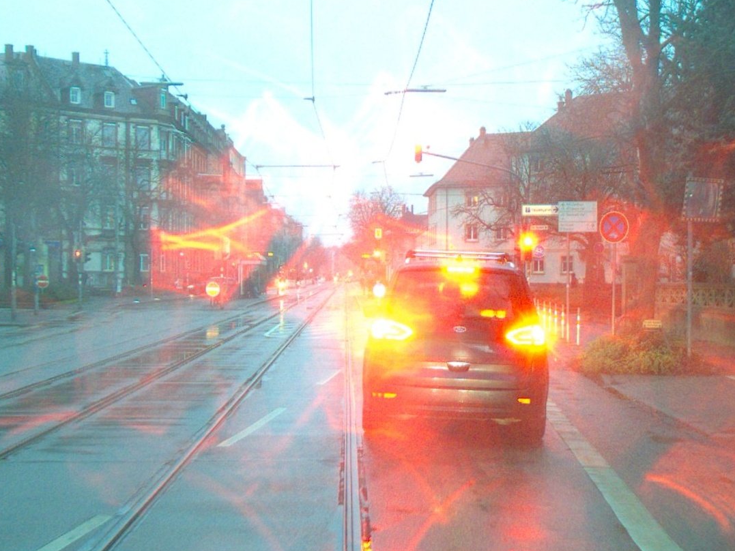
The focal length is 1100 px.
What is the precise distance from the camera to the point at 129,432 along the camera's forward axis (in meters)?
11.4

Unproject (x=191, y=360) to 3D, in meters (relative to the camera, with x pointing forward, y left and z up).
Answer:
(52.14, 8.26, -3.80)

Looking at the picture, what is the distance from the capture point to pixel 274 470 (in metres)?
8.81

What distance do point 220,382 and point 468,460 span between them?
142ft

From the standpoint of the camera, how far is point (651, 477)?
9.07 meters

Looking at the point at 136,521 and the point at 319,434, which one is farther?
the point at 319,434

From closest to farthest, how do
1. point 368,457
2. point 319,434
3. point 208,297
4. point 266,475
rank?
point 266,475, point 368,457, point 319,434, point 208,297

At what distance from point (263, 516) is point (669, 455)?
185 inches

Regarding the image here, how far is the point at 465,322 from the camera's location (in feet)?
33.7

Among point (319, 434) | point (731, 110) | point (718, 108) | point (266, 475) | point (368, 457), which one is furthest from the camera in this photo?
point (718, 108)

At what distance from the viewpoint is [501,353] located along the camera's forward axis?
33.9ft

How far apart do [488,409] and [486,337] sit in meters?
0.64

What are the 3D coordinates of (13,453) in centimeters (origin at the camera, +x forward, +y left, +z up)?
(1009, 319, -153)

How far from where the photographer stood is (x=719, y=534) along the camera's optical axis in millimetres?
6920

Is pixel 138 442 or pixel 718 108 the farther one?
pixel 718 108

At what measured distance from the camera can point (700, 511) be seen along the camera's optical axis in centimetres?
765

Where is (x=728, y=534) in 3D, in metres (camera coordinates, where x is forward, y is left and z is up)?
(6.97, -2.31, -1.59)

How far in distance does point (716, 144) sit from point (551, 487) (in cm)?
1730

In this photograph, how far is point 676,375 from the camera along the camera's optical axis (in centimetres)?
1853

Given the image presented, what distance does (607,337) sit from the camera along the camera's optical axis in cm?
2104

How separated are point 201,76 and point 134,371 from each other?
13.4m

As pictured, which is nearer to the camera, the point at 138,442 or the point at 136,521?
the point at 136,521

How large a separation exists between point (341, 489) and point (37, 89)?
59115mm
